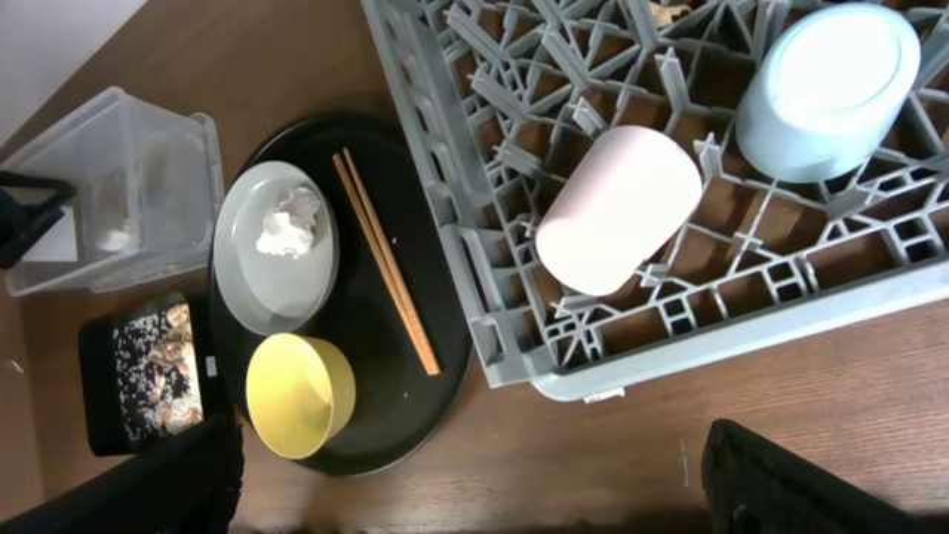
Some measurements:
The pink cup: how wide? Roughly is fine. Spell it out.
Seven centimetres

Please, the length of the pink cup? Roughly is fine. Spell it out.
Ten centimetres

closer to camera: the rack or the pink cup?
The pink cup

